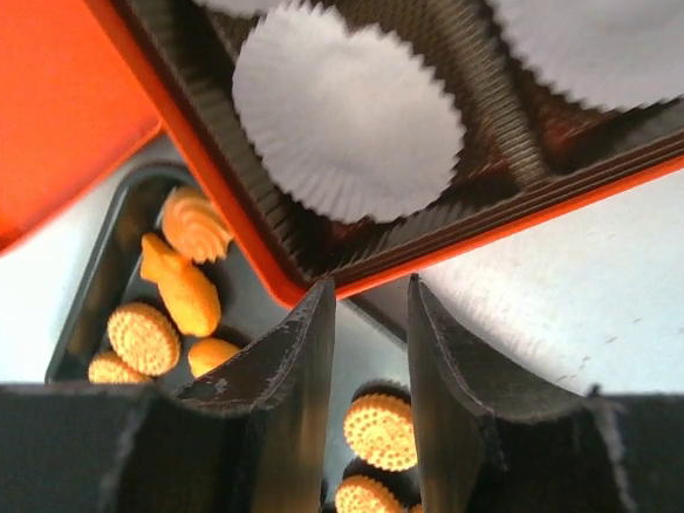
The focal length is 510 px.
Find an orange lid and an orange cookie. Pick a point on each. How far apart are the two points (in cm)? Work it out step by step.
Orange lid: at (14, 109), depth ≈ 27.7 cm
Orange cookie: at (142, 332), depth ≈ 30.2 cm
Difference across the image ≈ 14.1 cm
Depth difference = 30.2 − 27.7 = 2.5 cm
Distance = √(difference across the image² + depth difference²) = √(14.1² + 2.5²) = 14.3 cm
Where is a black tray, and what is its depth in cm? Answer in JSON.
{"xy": [369, 343], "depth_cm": 26.9}
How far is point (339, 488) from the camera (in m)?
0.313
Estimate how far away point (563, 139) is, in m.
0.186
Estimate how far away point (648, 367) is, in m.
0.228
